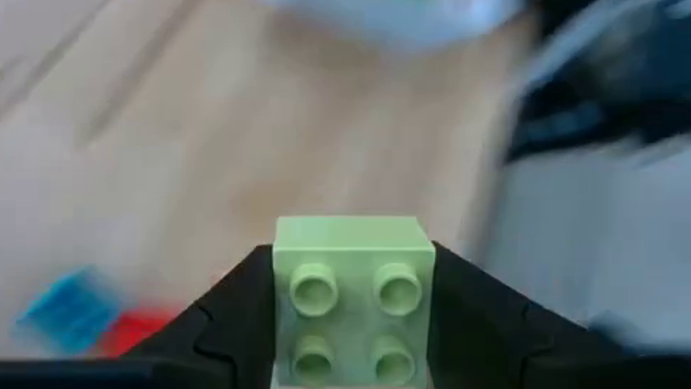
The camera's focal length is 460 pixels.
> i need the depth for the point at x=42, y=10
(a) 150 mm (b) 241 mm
b
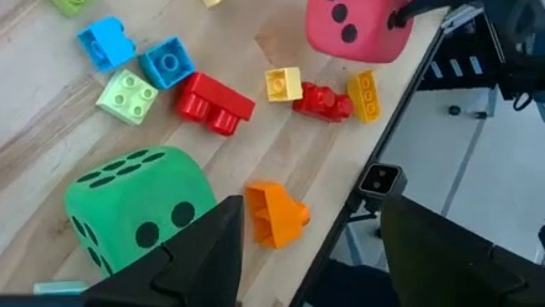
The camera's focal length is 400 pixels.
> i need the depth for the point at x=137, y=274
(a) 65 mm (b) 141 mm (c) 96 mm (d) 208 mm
a
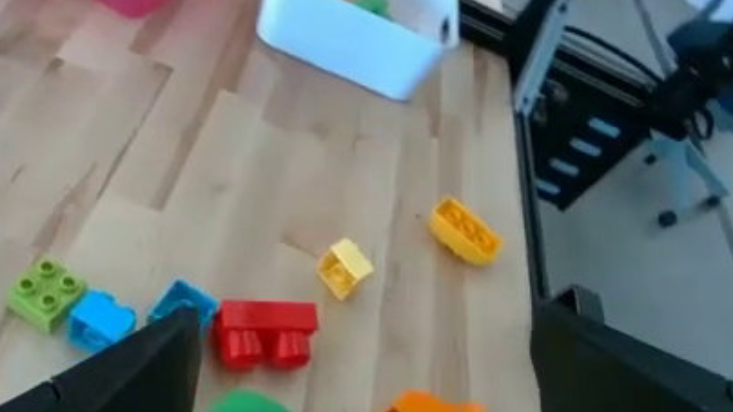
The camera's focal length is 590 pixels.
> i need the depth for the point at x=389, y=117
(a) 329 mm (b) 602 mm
b
